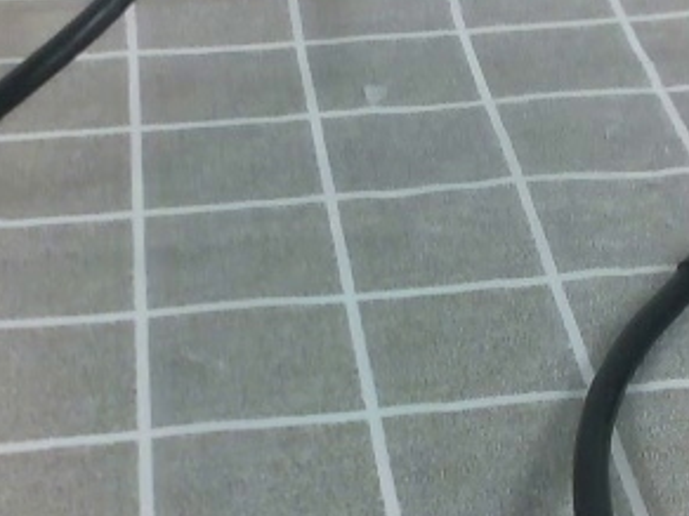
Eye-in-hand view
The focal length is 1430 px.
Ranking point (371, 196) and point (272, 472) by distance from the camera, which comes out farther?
Point (371, 196)

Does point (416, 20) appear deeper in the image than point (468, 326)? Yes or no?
Yes

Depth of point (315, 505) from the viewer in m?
Approx. 0.283 m

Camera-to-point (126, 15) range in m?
Approx. 0.431 m

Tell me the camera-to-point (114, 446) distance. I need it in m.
Approx. 0.300 m

